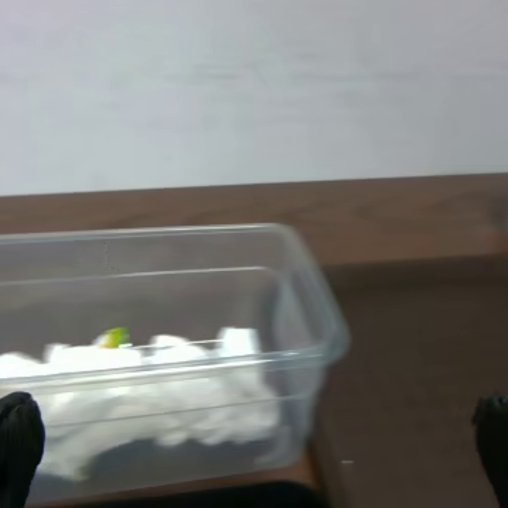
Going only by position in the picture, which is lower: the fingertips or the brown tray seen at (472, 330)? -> the fingertips
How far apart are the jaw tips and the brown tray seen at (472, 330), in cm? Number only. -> 33.6
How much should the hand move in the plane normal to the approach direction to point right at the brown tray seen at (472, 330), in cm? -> right: 17.8, down: 15.1
